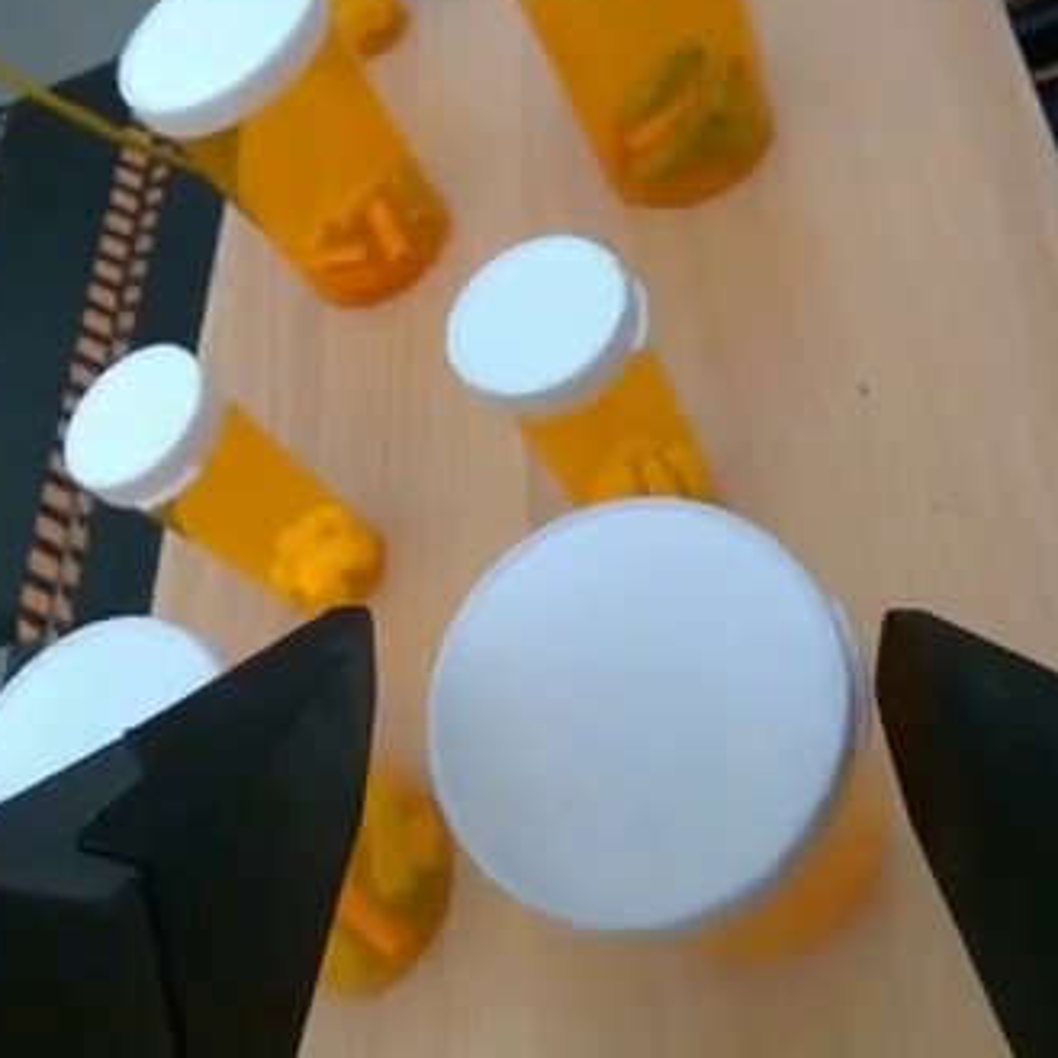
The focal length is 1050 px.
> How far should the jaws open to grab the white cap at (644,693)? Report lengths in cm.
4.4 centimetres
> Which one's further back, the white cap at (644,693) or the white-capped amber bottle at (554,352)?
The white-capped amber bottle
